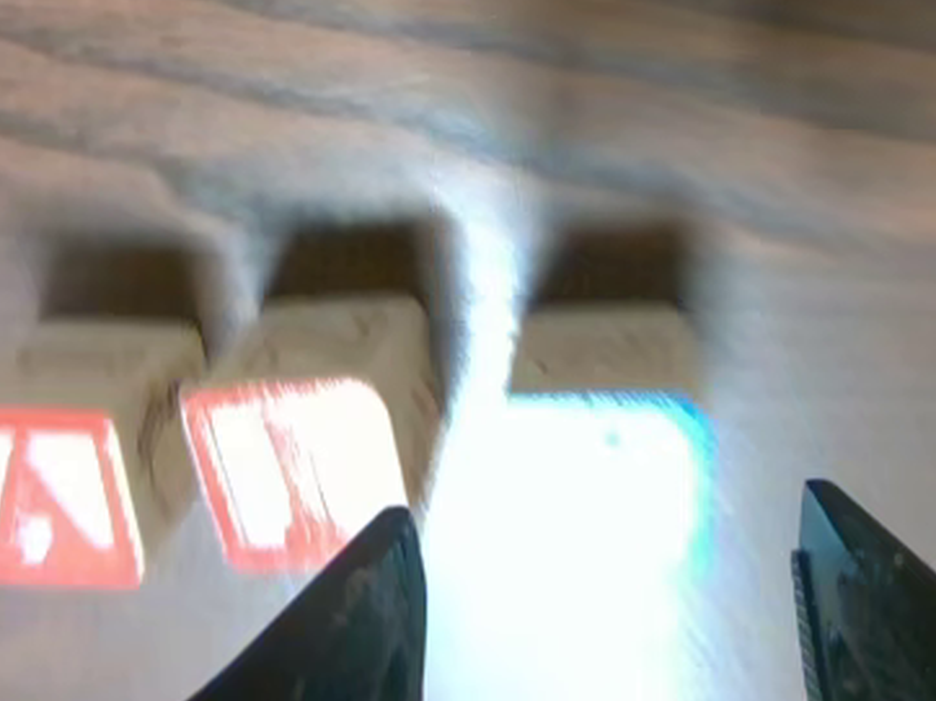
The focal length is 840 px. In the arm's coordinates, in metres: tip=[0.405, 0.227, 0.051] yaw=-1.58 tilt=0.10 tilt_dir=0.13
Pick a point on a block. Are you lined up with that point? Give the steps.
Block: at (53, 448)
Going straight down, the gripper lands at: (588, 456)
Offset right in the picture: about -0.077 m
Offset up in the picture: about -0.002 m
Picture right, in the arm's axes = (cos(yaw), sin(yaw)) = (cos(-1.58), sin(-1.58)) = (-0.009, -1.000)
Picture up, in the arm's axes = (-sin(yaw), cos(yaw)) = (1.000, -0.009)
Move = offset right * picture right + offset up * picture up = -0.077 * (-0.009, -1.000) + (-0.002) * (1.000, -0.009) = (-0.001, 0.077) m
New position = tip + move = (0.405, 0.227) + (-0.001, 0.077) = (0.404, 0.304) m
Length of the move = sqrt((-0.001)^2 + 0.077^2) = 0.077 m
Lined up (within 0.02 m)? 0.077 >= 0.02, so no
